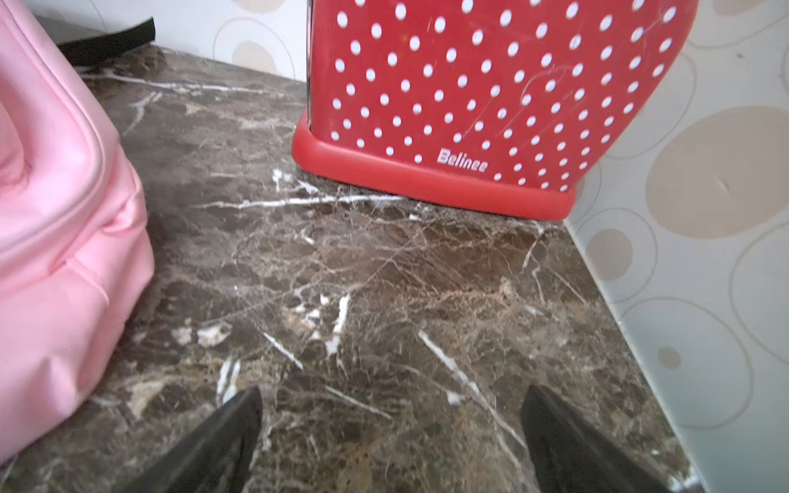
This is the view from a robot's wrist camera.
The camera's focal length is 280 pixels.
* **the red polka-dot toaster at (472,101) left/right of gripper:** right
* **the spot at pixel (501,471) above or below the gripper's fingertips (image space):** below
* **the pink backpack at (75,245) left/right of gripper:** left
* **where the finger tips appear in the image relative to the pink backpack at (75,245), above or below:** below
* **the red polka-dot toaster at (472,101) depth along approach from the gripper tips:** 16.2 cm
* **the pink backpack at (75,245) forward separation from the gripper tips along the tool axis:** 5.4 cm
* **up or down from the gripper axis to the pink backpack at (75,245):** up
